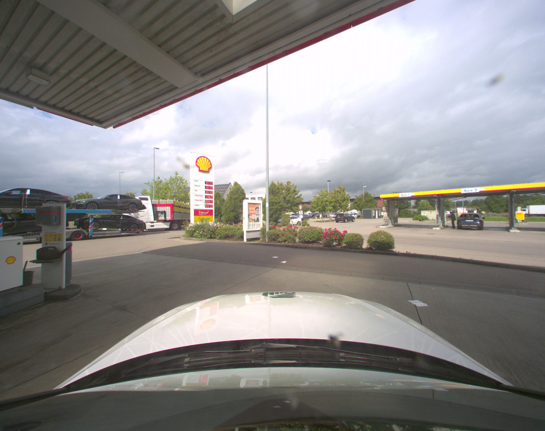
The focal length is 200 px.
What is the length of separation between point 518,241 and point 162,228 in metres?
29.2

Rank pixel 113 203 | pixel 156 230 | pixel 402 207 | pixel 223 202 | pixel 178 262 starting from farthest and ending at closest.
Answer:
pixel 402 207 → pixel 223 202 → pixel 156 230 → pixel 113 203 → pixel 178 262

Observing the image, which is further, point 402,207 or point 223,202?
point 402,207

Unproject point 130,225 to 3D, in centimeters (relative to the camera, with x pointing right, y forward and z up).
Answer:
(-1321, 1846, -104)

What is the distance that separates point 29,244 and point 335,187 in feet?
138

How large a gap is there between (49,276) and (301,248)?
26.5 feet

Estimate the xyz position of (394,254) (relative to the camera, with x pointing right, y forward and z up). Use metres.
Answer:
(4.45, 7.70, -1.50)

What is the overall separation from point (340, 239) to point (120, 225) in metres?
18.4

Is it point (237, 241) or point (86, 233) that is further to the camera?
point (86, 233)

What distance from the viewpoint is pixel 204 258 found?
8032 millimetres

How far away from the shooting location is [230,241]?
12.7 metres

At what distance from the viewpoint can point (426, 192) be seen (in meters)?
19.9

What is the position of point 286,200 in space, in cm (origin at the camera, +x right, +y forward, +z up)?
(145, 3020, 207)

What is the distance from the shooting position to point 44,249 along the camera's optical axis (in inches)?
158

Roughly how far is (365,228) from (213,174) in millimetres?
16718

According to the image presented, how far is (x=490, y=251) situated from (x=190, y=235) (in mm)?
17201

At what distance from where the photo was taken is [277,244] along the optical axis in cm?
1069

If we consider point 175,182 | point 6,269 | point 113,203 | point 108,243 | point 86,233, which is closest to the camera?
point 6,269

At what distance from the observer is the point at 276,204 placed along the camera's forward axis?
87.6ft

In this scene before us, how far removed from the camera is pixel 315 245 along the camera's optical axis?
9998 mm

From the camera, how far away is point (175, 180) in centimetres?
6193

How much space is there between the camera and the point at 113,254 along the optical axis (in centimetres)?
917

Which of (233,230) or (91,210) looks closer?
(233,230)
